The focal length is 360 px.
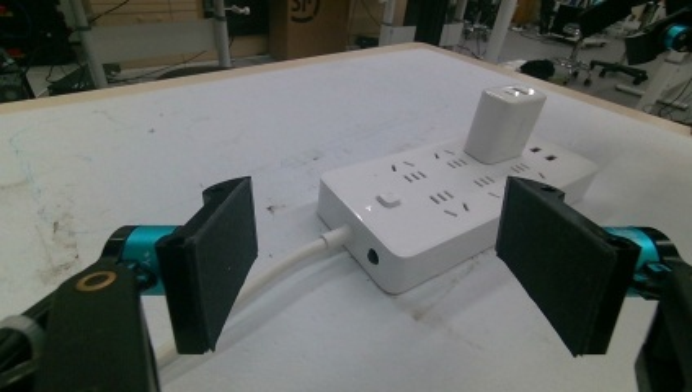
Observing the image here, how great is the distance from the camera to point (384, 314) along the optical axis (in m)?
0.18

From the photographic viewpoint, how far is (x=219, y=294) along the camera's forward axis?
8.2 centimetres

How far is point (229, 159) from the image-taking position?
0.29 meters

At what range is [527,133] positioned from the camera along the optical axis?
10.52 inches

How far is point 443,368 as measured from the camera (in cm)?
16.5

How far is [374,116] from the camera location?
38.4 cm

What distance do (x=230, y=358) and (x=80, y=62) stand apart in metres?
2.72

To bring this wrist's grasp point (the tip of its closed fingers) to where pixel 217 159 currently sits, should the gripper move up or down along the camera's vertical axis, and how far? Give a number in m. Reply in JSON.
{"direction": "up", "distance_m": 0.037}

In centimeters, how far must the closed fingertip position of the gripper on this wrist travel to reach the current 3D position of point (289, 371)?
8.9

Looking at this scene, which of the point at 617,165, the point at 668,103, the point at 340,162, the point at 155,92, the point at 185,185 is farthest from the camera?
the point at 668,103

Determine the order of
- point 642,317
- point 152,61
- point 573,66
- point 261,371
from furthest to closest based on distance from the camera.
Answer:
1. point 573,66
2. point 152,61
3. point 642,317
4. point 261,371

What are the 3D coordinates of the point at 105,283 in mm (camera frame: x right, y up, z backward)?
(-43, -16, -63)

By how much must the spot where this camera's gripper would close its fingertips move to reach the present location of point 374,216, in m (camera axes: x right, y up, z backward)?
(0.006, -0.004, -0.088)

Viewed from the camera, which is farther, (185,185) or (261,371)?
(185,185)

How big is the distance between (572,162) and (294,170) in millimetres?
223

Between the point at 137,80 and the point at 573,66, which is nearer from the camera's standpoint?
the point at 137,80

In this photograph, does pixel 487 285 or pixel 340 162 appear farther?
pixel 340 162

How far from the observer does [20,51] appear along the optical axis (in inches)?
78.54

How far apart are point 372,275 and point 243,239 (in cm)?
11.4

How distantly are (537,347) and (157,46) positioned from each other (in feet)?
6.11

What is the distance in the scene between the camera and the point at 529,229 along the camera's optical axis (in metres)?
0.09

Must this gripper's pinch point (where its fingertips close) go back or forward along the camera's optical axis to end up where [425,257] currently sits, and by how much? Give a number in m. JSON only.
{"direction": "forward", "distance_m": 0.075}

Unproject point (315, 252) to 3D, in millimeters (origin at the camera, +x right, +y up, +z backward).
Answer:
(-17, -31, -197)

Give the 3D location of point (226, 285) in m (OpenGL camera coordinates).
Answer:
(-0.029, -0.022, -0.086)

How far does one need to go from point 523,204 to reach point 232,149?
25.5 cm

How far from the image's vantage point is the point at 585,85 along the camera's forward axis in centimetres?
279.2

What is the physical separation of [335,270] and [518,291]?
108 millimetres
